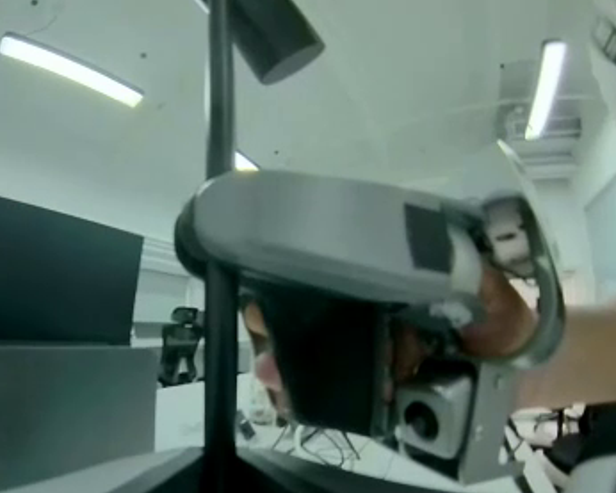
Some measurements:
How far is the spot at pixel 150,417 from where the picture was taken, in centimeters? Looks like 25.0 cm.
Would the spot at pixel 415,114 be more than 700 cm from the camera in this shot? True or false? false
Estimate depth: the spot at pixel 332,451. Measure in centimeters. Estimated at 53.2 cm.
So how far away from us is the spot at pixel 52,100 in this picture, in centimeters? The camera is 194.1 cm from the spot at pixel 52,100.
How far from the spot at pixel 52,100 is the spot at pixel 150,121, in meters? 1.124 m or so.
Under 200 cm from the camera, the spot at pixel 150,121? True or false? false
